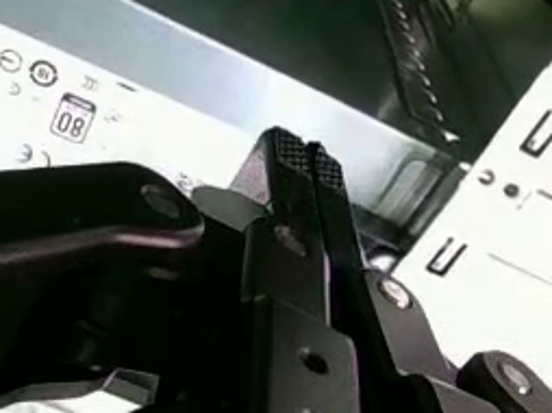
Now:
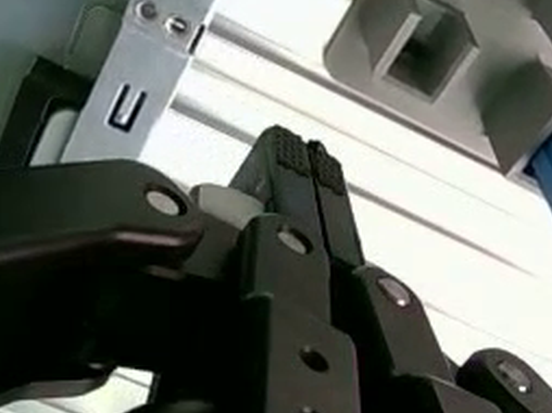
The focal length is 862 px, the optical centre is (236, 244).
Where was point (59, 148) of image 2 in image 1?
hidden
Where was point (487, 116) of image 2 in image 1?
out of view
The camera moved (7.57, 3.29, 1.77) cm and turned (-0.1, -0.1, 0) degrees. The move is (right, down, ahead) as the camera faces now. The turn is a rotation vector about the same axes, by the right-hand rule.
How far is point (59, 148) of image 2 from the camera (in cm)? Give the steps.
In image 1: hidden, so can't triangulate
Estimated depth ≈ 20.0 cm
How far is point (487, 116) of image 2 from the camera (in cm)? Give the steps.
In image 1: out of view, so can't triangulate
Estimated depth ≈ 37.1 cm
